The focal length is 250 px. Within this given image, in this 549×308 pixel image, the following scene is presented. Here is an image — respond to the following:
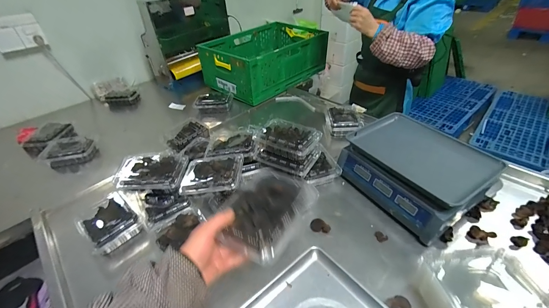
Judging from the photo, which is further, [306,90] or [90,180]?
[306,90]

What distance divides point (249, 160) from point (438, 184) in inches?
19.79

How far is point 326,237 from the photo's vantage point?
65.2 centimetres

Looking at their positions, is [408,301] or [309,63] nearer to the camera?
[408,301]

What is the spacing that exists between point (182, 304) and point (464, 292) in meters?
0.519

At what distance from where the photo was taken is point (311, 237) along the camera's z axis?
25.66 inches

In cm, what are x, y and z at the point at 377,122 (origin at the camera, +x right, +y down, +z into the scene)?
(32.9, -10.2, 80.7)

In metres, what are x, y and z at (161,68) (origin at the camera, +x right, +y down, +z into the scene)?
(-0.639, -0.481, 1.427)

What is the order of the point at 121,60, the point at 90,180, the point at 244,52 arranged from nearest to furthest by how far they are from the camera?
the point at 90,180
the point at 244,52
the point at 121,60

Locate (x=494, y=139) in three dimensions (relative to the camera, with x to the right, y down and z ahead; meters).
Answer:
(1.493, -0.099, 1.712)

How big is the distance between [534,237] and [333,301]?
533mm

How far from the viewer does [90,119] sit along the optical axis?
4.489ft

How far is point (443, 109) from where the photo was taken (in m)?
2.069

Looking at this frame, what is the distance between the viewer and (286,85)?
4.265ft

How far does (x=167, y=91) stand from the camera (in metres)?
1.426

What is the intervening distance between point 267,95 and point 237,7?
4.174 feet

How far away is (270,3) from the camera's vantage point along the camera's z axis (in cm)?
208.7

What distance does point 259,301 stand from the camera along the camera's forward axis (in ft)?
1.428

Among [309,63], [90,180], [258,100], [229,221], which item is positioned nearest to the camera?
[229,221]

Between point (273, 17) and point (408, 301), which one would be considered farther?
point (273, 17)

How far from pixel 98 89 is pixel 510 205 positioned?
1.840 meters

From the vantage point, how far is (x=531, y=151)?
1.581m

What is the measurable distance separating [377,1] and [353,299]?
1.136 meters
